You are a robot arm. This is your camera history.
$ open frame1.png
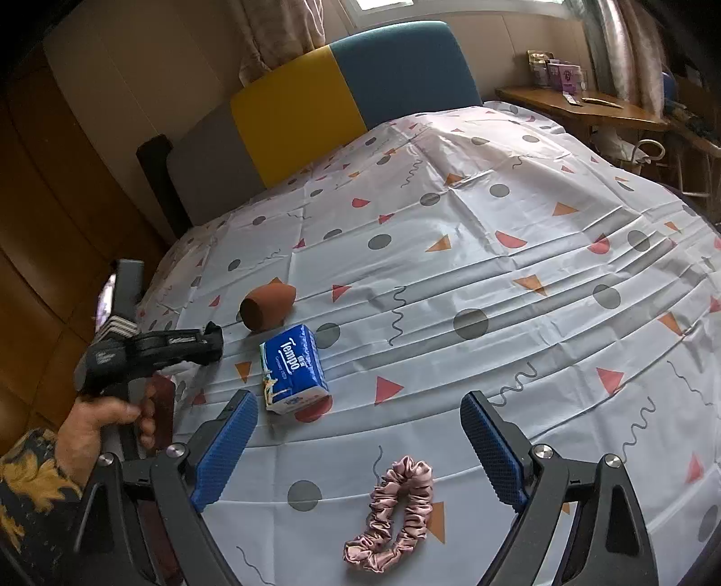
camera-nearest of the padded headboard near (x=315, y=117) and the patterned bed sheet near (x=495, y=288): patterned bed sheet
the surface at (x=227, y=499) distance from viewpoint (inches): 7.5
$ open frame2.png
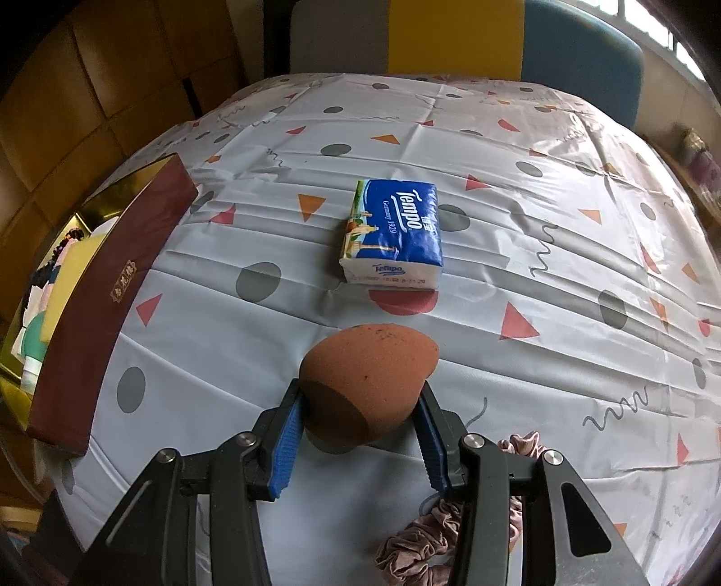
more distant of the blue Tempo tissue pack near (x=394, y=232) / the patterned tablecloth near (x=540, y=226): patterned tablecloth
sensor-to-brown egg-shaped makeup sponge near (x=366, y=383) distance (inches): 3.7
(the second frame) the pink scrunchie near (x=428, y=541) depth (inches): 3.0
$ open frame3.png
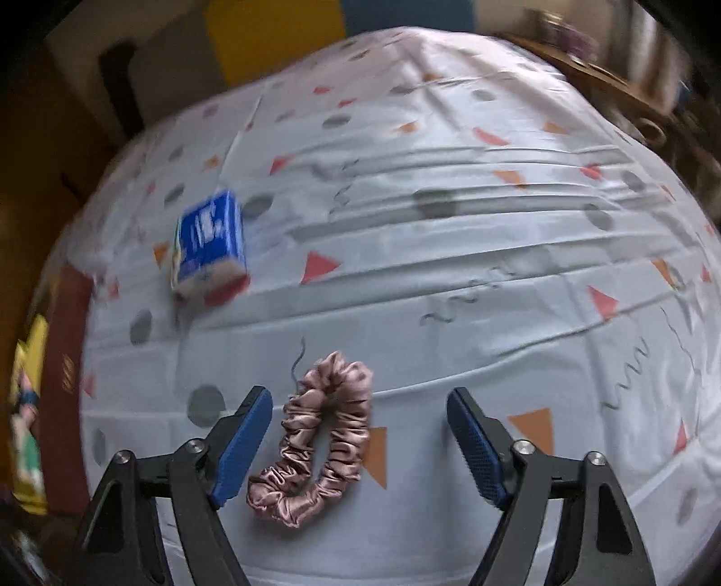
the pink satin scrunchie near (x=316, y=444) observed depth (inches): 4.6
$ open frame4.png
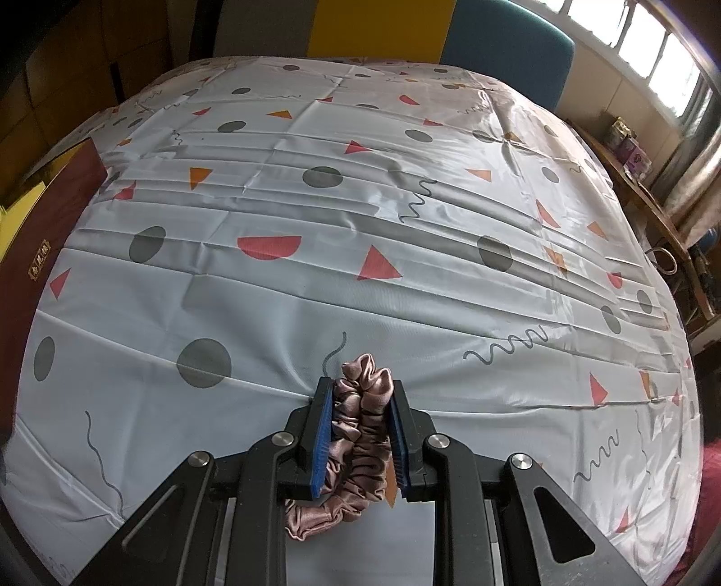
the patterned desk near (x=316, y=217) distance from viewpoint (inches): 6.6
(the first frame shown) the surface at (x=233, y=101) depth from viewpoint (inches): 25.1
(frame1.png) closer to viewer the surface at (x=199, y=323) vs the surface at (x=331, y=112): surface at (x=199, y=323)
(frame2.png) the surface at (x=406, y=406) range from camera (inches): 3.8
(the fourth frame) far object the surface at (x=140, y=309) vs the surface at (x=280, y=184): surface at (x=280, y=184)
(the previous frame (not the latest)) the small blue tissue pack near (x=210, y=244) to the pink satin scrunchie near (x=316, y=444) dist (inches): 5.4
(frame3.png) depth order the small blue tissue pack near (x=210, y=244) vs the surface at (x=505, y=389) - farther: small blue tissue pack near (x=210, y=244)
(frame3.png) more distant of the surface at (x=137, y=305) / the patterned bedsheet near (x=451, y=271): surface at (x=137, y=305)
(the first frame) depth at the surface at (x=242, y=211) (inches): 24.8
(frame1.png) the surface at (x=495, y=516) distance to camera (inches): 4.9
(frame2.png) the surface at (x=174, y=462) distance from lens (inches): 2.4
